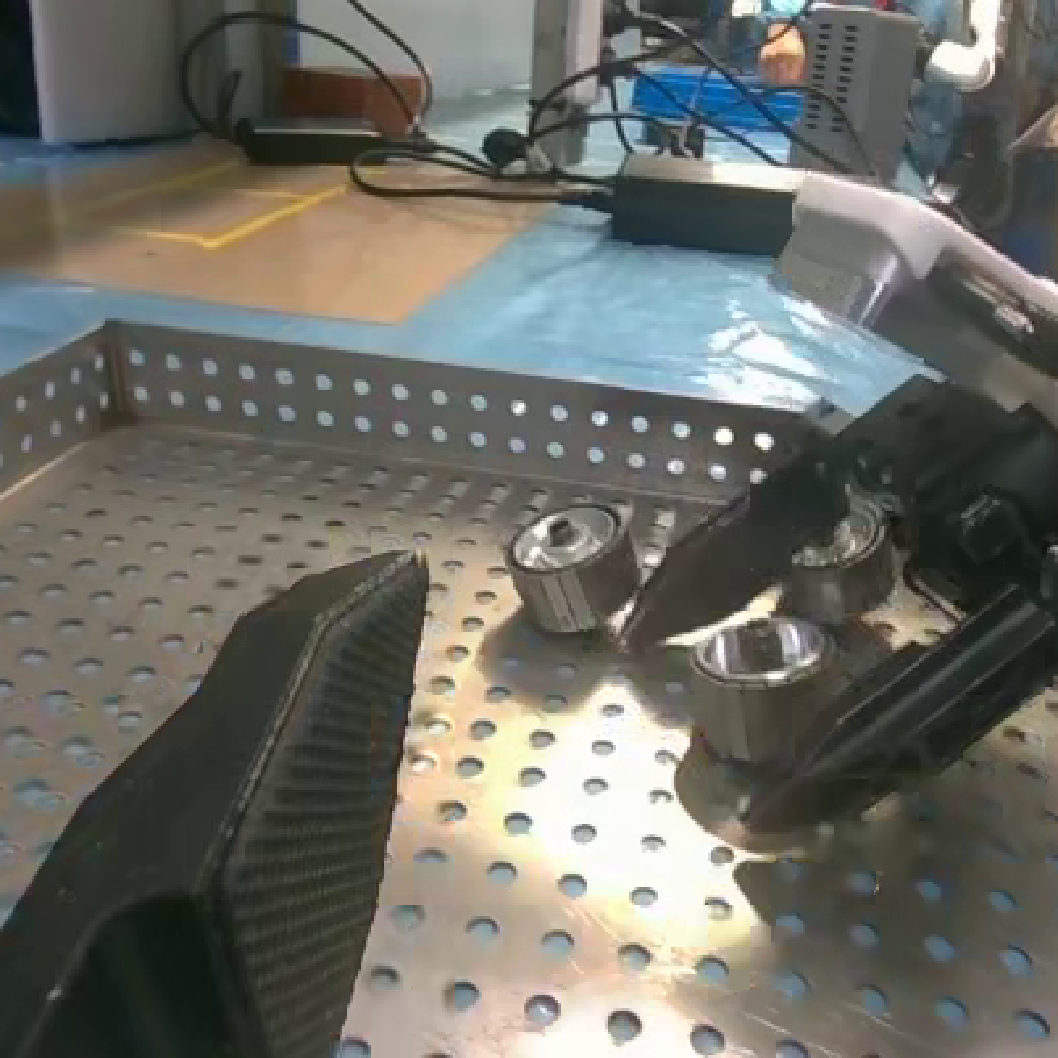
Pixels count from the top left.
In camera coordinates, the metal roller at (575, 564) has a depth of 28.0 centimeters.
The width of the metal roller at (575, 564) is 3.4 centimeters.
